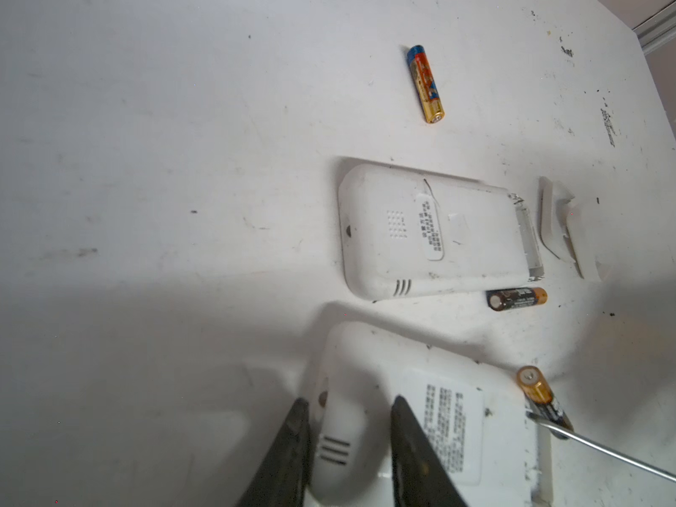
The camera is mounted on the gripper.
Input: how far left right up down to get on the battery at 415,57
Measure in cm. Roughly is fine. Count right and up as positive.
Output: 4, 11
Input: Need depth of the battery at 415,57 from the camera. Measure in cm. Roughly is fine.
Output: 16
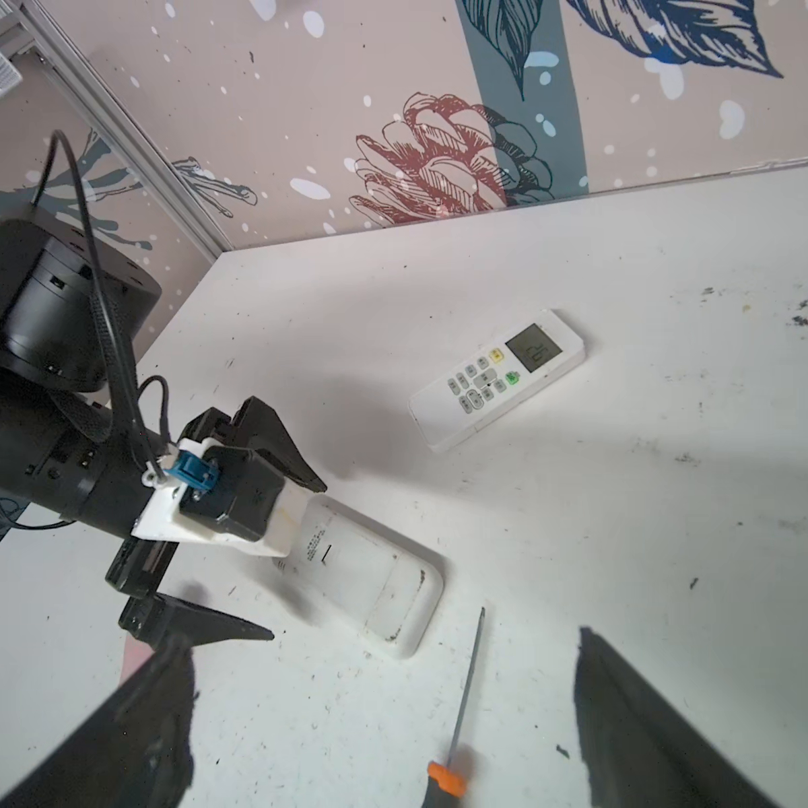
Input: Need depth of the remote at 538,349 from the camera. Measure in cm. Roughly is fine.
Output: 34
